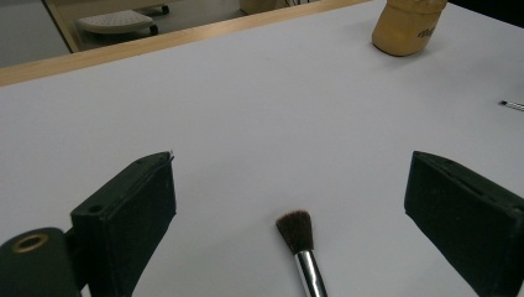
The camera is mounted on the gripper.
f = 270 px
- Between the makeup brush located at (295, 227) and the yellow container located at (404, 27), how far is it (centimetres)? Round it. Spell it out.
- thirty-two centimetres
